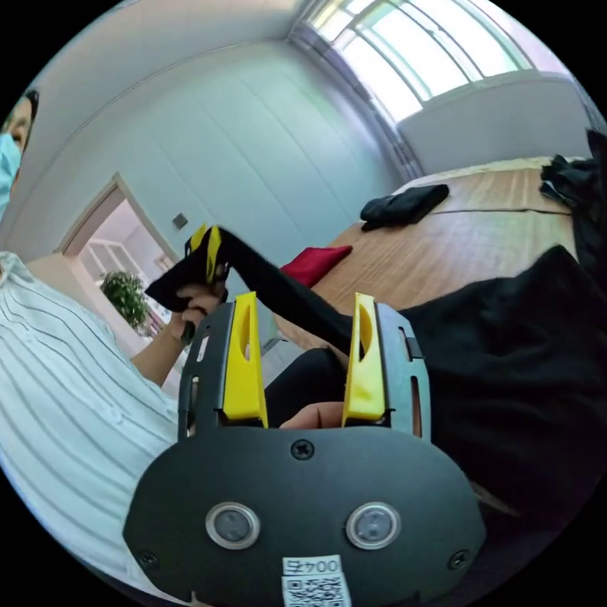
Input: Of the spot at pixel (439, 158) and the spot at pixel (361, 395), which lies nearer to the camera?
Output: Going with the spot at pixel (361, 395).
Input: how far away is the spot at pixel (443, 191) from the camera in this shot
Measure in centimetres.
Output: Roughly 94.5 centimetres.
Input: Please tell me the depth of the spot at pixel (389, 423) as seen from the camera. Measure in centimetres.
Output: It's about 5.6 centimetres away.
Input: Distance of the spot at pixel (388, 215) from the lens (centimetres)?
Output: It's roughly 117.6 centimetres from the lens.
Input: Estimate the camera's range to the spot at pixel (192, 201). Measure in centimetres.
Output: It's about 180.9 centimetres away.
